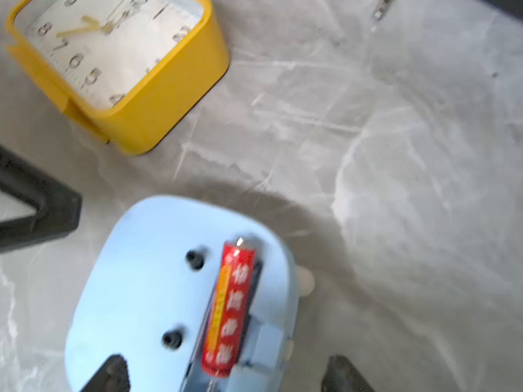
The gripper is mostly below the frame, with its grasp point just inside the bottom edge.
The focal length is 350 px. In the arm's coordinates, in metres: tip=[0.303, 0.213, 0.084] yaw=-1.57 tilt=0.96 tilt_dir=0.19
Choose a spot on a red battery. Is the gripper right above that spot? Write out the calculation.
Red battery: at (227, 307)
Spot straight below the gripper: (251, 373)
Gap right in the image ≈ -0.006 m
Gap up in the image ≈ 0.020 m
Image right, in the arm's axes = (cos(yaw), sin(yaw)) = (cos(-1.57), sin(-1.57)) = (0.001, -1.000)
Image up, in the arm's axes = (-sin(yaw), cos(yaw)) = (1.000, 0.001)
Move = gap right × image right + gap up × image up = -0.006 × (0.001, -1.000) + 0.020 × (1.000, 0.001) = (0.020, 0.006) m
Target = tip + move = (0.303, 0.213) + (0.020, 0.006) = (0.323, 0.219) m
Length of the move = √(0.020² + 0.006²) = 0.021 m
Lined up (within 0.02 m)? 0.021 ≥ 0.02, so no
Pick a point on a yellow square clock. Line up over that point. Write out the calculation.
Yellow square clock: at (121, 47)
Spot straight below the gripper: (251, 373)
Gap right in the image ≈ -0.082 m
Gap up in the image ≈ 0.175 m
Image right, in the arm's axes = (cos(yaw), sin(yaw)) = (cos(-1.57), sin(-1.57)) = (0.001, -1.000)
Image up, in the arm's axes = (-sin(yaw), cos(yaw)) = (1.000, 0.001)
Move = gap right × image right + gap up × image up = -0.082 × (0.001, -1.000) + 0.175 × (1.000, 0.001) = (0.175, 0.082) m
Target = tip + move = (0.303, 0.213) + (0.175, 0.082) = (0.478, 0.295) m
Length of the move = √(0.175² + 0.082²) = 0.193 m
Lined up before moving (within 0.02 m)? 0.193 ≥ 0.02, so no
